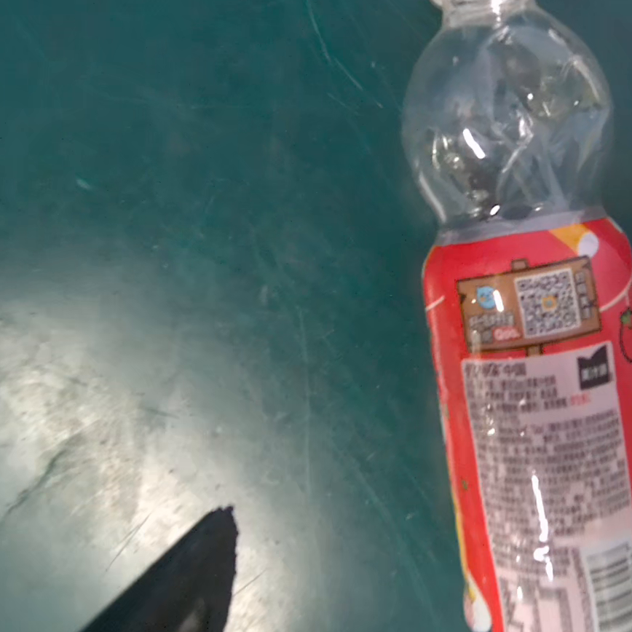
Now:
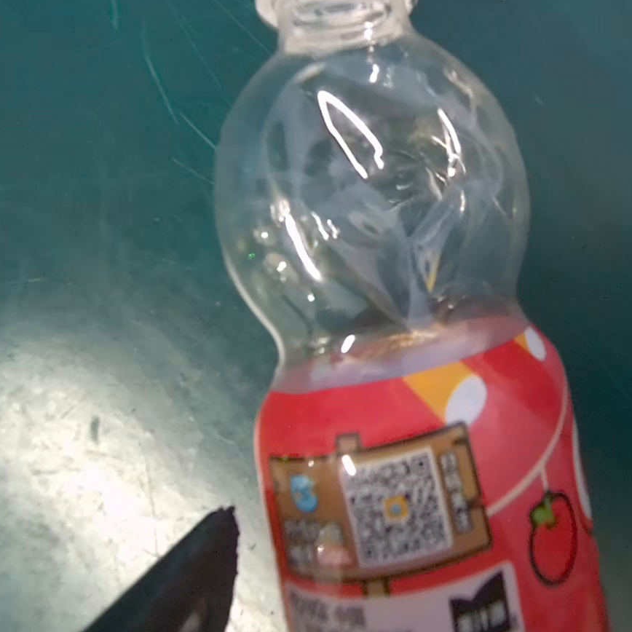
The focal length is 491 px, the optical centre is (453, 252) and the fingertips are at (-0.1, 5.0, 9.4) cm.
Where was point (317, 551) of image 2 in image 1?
[494, 332]
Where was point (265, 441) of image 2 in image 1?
[441, 274]
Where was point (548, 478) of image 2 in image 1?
[628, 300]
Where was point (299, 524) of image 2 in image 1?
[482, 317]
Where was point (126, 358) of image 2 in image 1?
[289, 243]
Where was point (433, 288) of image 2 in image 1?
[563, 179]
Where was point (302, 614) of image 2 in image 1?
[477, 376]
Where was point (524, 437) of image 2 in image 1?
[618, 271]
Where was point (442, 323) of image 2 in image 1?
[567, 201]
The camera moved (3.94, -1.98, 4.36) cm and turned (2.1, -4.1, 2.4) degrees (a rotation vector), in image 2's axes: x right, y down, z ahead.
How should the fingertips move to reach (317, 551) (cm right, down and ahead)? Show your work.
In image 1: (494, 332)
Lens distortion: small
Corrected for the turn = (494, 332) rotated by (-2.1, 4.1, -2.4) degrees = (534, 349)
Disparity in x = 534 − 317 = 217 px
Pixels from centre = 534 − 453 = 81 px
Depth = (focal length × move right − pixels from centre × move ahead) ÷ disparity = (491 × 3.94 − 81 × 4.36) ÷ 217 = (1934.54 − 353.16) ÷ 217 = 1581.38 ÷ 217 = 7.3 cm
Right of the camera ≈ -2.0 cm
Down from the camera ≈ 4.2 cm
From the fingertips = (right, down, depth) − fingertips = (-2.0, 4.2, 7.3) − (-0.1, 5.0, 9.4) = (-1.9, -0.8, -2.1) cm
Between the fingers? maybe
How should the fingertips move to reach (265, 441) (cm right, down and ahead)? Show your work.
In image 1: (441, 274)
Lens distortion: small
Corrected for the turn = (441, 274) rotated by (-2.1, 4.1, -2.4) degrees = (477, 292)
Disparity in x = 477 − 265 = 212 px
Pixels from centre = 477 − 453 = 24 px
Depth = (focal length × move right − pixels from centre × move ahead) ÷ disparity = (491 × 3.94 − 24 × 4.36) ÷ 212 = (1934.54 − 104.64) ÷ 212 = 1829.9 ÷ 212 = 8.6 cm
Right of the camera ≈ -3.3 cm
Down from the camera ≈ 3.1 cm
From the fingertips = (right, down, depth) − fingertips = (-3.3, 3.1, 8.6) − (-0.1, 5.0, 9.4) = (-3.2, -1.9, -0.8) cm
Between the fingers? no
